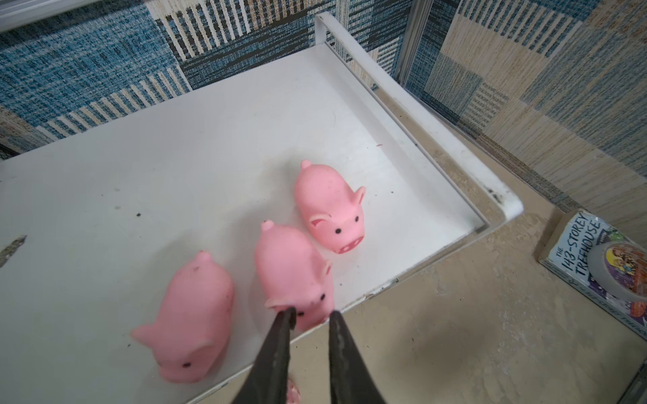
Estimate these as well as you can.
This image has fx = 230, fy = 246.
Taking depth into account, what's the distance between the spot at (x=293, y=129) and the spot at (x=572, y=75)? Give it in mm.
Estimated: 561 millimetres.
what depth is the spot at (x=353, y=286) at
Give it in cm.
Roughly 12 centimetres from the viewpoint.
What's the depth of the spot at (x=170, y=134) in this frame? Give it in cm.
That's 18 centimetres.
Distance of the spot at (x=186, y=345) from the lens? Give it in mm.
Somewhere near 89 millimetres.
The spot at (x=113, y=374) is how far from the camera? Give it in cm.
11 centimetres from the camera.
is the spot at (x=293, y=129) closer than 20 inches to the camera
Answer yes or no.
yes
